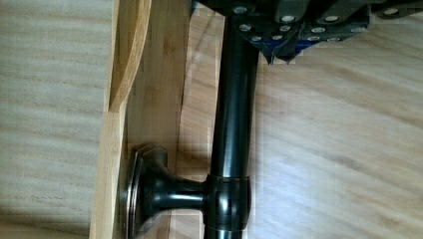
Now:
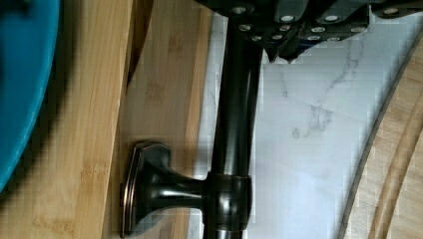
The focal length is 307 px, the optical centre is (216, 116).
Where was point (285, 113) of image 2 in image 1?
[83, 99]
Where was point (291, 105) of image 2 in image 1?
[88, 92]
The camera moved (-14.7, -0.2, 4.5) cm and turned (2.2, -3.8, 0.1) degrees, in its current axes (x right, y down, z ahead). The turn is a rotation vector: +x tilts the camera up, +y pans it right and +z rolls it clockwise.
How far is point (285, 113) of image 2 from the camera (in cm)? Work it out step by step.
Same point in image 1: (83, 99)
Lens distortion: small
With the camera's turn undone = (83, 99) rotated by (-2.2, 3.8, -0.1) degrees = (107, 111)
Shift in x = 107 - 285 = -178 px
Pixels from centre = 107 - 216 = -109 px
Depth = (focal length * move right - pixels from centre * move ahead) / shift = (307 * (-14.7) - (-109) * 4.5) / (-178) = (-4512.9 - (-490.5)) / (-178) = -4022.4 / (-178) = 22.6 cm
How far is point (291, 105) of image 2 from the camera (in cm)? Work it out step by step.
Same point in image 1: (88, 92)
Lens distortion: small
With the camera's turn undone = (88, 92) rotated by (-2.2, 3.8, -0.1) degrees = (112, 104)
Shift in x = 112 - 291 = -179 px
Pixels from centre = 112 - 216 = -104 px
Depth = (focal length * move right - pixels from centre * move ahead) / shift = (307 * (-14.7) - (-104) * 4.5) / (-179) = (-4512.9 - (-468)) / (-179) = -4044.9 / (-179) = 22.6 cm
